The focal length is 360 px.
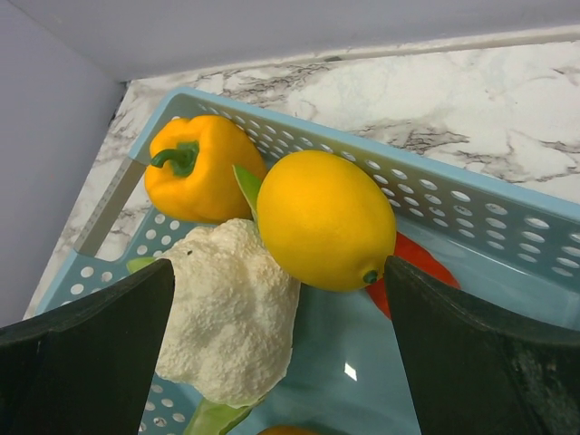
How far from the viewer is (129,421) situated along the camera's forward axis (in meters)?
0.11

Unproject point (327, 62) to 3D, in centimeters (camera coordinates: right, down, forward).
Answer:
(3.1, -14.0, 31.5)

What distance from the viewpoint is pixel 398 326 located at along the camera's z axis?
0.13 m

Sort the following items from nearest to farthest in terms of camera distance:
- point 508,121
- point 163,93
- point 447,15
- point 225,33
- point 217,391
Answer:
1. point 217,391
2. point 508,121
3. point 447,15
4. point 225,33
5. point 163,93

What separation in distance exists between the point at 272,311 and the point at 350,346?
0.209 feet

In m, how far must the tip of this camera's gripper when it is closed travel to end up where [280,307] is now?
0.05

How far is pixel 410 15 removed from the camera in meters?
0.26

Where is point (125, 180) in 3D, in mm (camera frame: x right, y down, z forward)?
(-124, -29, 262)

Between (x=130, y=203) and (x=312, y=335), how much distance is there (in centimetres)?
26.3

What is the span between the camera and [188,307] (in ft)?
0.62

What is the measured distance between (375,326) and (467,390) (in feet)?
0.47

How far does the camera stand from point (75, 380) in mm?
81

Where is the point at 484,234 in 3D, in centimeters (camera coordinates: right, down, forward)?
(9.6, 0.7, 17.6)

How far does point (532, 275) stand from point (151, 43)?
43.2cm

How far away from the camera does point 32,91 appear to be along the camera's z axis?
445mm

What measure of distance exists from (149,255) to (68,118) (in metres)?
0.32

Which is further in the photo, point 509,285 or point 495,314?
point 509,285

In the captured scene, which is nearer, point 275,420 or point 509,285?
point 509,285

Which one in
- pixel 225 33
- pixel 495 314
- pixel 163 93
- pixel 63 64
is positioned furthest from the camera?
pixel 63 64

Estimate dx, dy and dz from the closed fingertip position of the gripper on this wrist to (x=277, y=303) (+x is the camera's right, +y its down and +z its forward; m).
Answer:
(-0.002, 0.025, 0.043)

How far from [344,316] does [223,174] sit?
0.12m

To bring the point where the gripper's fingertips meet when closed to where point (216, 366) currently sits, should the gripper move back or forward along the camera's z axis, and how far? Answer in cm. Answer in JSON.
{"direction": "forward", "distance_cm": 3.3}

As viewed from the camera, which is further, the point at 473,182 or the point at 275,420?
the point at 275,420

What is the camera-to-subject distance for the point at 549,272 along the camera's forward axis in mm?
172

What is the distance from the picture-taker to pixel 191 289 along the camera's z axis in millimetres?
189

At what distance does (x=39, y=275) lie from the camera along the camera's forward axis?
47.8 centimetres

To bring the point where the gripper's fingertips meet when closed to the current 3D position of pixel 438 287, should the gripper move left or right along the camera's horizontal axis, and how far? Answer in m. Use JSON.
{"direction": "right", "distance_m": 0.049}
